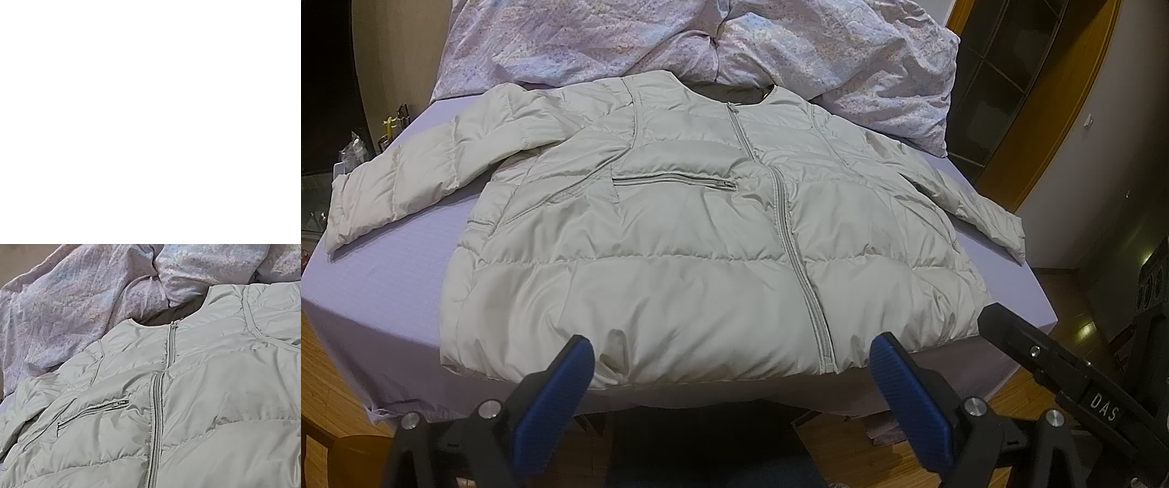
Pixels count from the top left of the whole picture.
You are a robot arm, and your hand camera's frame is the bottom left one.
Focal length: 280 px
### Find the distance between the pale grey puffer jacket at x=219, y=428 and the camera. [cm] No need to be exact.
24

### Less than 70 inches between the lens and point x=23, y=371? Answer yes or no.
yes

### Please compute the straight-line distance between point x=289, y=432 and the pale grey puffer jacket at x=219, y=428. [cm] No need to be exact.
6

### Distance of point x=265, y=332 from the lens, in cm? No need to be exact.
36

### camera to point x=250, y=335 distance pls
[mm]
360

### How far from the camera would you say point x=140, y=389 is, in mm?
351

